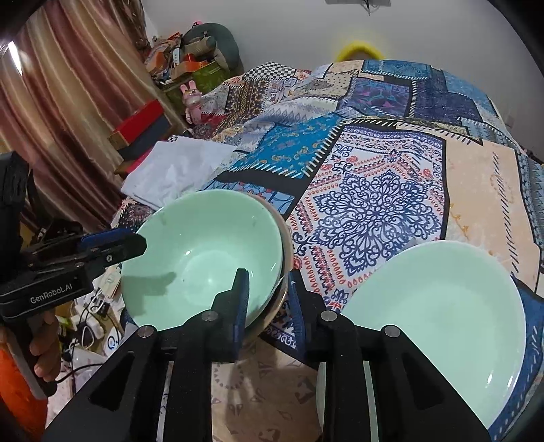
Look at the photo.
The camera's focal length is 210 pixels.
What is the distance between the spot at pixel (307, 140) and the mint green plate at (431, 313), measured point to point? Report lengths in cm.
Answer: They're about 28.1 cm apart.
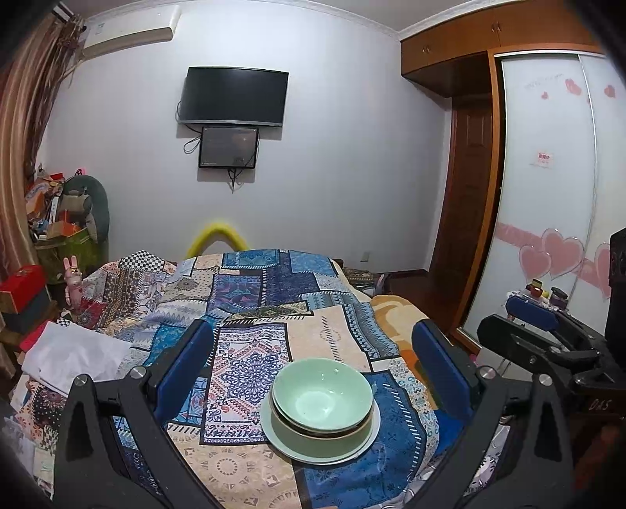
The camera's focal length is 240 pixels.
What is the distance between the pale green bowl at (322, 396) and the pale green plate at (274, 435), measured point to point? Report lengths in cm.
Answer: They're about 10.5 cm apart.
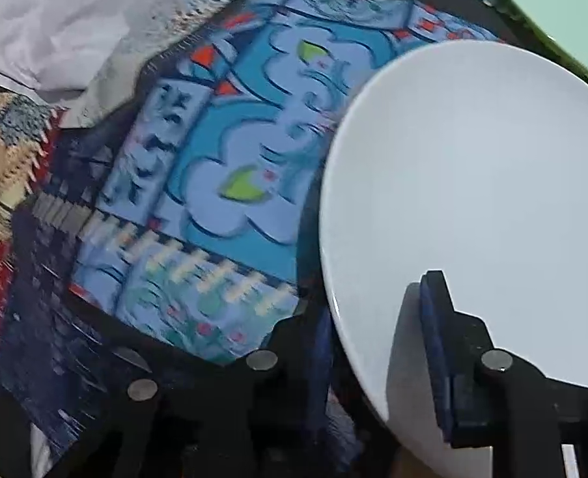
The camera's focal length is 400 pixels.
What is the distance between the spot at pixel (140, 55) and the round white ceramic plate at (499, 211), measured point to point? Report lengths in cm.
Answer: They're about 21.3 cm apart.
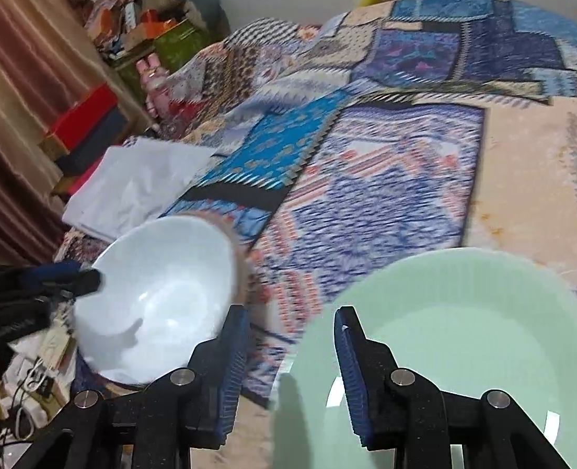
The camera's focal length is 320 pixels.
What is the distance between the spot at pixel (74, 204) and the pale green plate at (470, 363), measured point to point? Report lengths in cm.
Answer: They're about 85.8 cm apart.
